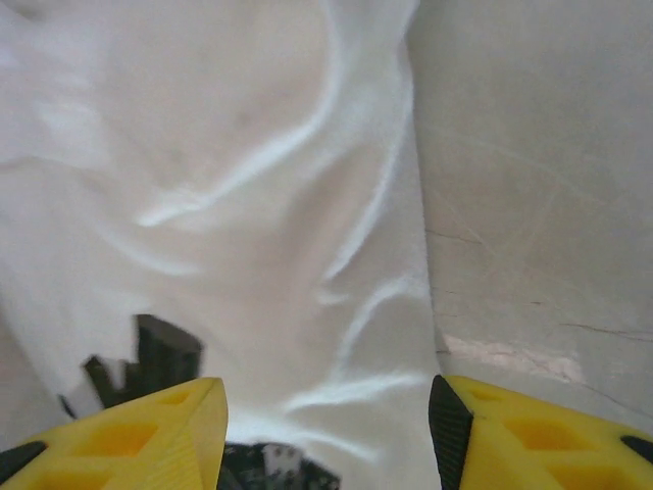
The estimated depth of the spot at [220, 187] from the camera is 13.6 centimetres.
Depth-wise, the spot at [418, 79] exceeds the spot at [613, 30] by 2.1 centimetres.
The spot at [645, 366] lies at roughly 10.5 centimetres from the camera.
